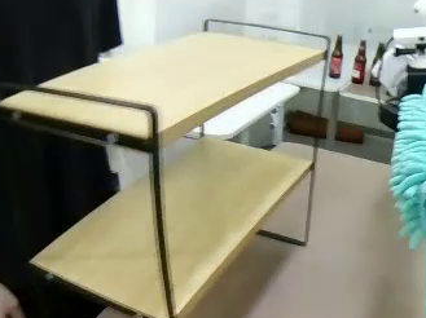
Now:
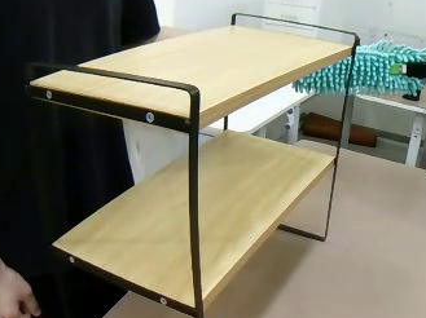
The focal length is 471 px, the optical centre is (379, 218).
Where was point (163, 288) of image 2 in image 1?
[139, 303]
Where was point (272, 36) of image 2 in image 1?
[245, 42]
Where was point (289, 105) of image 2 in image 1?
[272, 105]
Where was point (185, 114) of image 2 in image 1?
[145, 134]
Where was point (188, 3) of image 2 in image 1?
[169, 5]
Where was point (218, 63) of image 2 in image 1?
[186, 75]
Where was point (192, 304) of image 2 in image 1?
out of view
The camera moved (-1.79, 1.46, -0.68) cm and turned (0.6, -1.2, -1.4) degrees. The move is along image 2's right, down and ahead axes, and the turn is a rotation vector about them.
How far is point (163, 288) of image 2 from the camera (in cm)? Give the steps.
Match in image 1: (139, 303)
Lens distortion: too large to triangulate
Depth ≈ 41.4 cm
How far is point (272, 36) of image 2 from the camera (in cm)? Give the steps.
Match in image 1: (245, 42)
Lens distortion: too large to triangulate
Depth ≈ 62.2 cm
